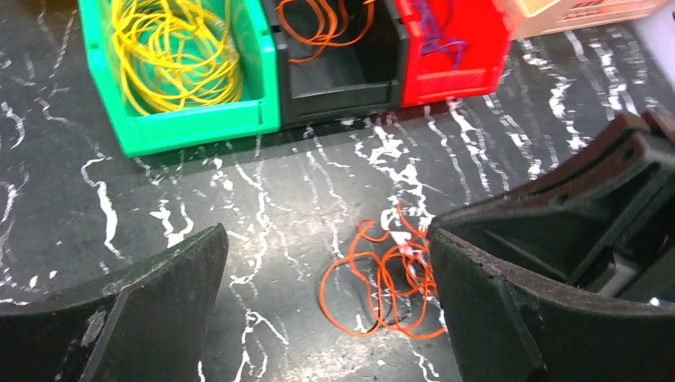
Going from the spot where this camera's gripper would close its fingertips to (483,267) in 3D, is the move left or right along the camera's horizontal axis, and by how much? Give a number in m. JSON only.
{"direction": "right", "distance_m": 0.046}

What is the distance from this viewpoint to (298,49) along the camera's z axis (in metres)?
0.35

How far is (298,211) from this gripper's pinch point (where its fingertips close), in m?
0.16

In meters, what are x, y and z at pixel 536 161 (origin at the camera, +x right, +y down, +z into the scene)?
(0.238, -0.037, 0.396)

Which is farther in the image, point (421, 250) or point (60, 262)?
point (421, 250)

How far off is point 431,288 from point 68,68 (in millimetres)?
370

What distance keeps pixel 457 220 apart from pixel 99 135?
0.935ft

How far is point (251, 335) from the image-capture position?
0.873 feet

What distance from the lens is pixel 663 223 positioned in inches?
5.89

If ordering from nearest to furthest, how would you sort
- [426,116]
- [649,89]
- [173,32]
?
1. [173,32]
2. [426,116]
3. [649,89]

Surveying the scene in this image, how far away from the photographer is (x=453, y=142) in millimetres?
373

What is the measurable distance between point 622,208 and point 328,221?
0.21 meters

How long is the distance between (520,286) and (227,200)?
24.9cm

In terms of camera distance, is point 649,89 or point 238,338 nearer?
point 238,338

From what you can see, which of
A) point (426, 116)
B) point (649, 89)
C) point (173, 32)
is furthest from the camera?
point (649, 89)

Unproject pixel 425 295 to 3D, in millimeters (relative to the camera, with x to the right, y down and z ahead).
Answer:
(85, 92, 312)

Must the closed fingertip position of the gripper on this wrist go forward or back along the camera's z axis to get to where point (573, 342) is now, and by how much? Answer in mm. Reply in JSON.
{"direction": "back", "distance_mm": 88}

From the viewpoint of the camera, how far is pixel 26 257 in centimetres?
24.3

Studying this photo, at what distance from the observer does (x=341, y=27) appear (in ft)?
1.20

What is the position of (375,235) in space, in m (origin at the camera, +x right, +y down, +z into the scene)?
(0.040, 0.038, 0.317)

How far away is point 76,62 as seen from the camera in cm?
29.3

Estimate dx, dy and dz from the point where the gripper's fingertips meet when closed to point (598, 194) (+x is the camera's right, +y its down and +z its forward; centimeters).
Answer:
(12.4, -1.8, 0.5)

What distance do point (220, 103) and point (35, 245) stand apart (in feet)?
0.57

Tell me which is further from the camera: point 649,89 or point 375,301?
point 649,89

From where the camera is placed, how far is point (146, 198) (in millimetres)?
275

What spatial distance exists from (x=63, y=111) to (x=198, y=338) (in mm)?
263

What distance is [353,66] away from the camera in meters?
0.36
